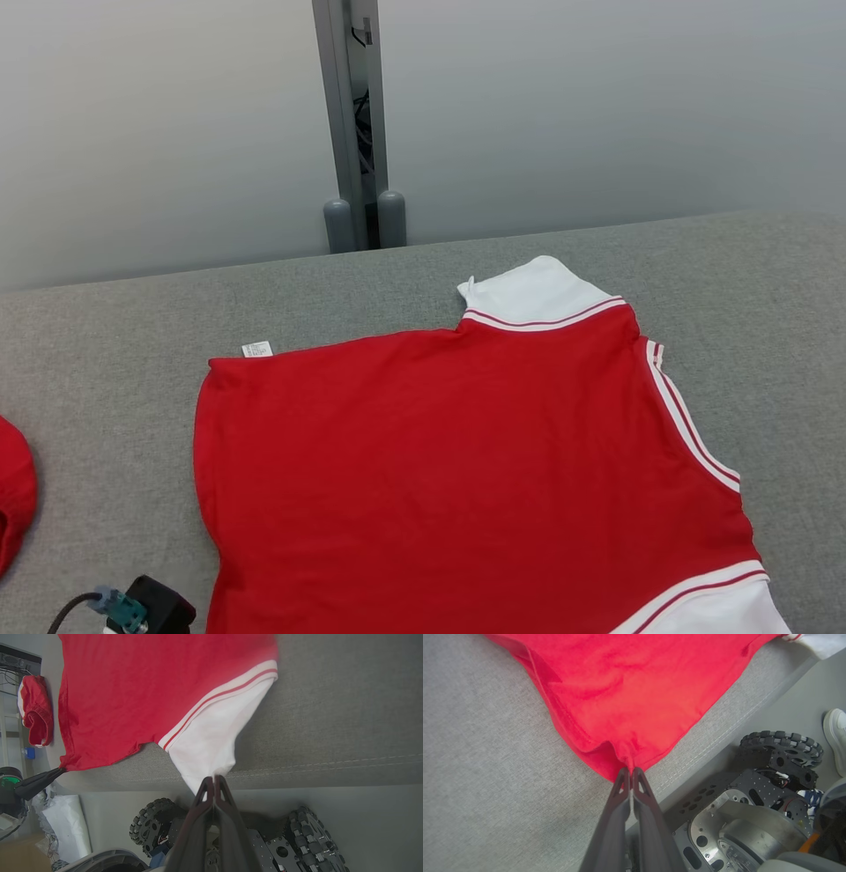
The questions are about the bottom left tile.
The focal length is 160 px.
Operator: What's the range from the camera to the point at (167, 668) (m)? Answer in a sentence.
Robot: The camera is separated from the point at (167, 668) by 0.201m.
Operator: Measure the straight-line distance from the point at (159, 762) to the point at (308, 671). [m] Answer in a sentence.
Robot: distance from the point at (159, 762) to the point at (308, 671) is roughly 0.201m
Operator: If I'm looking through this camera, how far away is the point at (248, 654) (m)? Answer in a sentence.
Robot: Measured from the camera, the point at (248, 654) is 0.152m away.
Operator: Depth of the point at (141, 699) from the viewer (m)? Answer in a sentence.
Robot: The camera sees the point at (141, 699) at a depth of 0.230m.
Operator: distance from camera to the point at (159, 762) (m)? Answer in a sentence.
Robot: Along the camera's viewing axis, the point at (159, 762) is 0.235m out.
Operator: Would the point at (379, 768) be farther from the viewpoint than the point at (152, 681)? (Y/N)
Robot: N.
